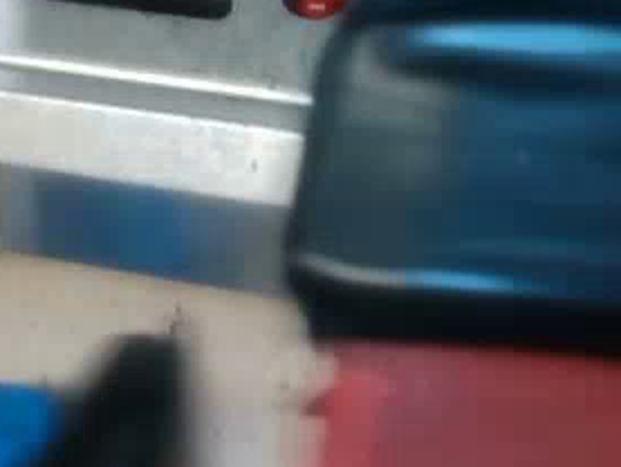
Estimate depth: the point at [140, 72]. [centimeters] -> 20.2 cm
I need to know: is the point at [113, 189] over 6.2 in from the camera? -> Yes
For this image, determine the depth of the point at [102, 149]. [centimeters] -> 20.4 cm
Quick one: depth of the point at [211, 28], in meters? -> 0.203 m
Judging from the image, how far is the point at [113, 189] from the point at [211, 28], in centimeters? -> 2.8 cm
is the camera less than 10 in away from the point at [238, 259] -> Yes
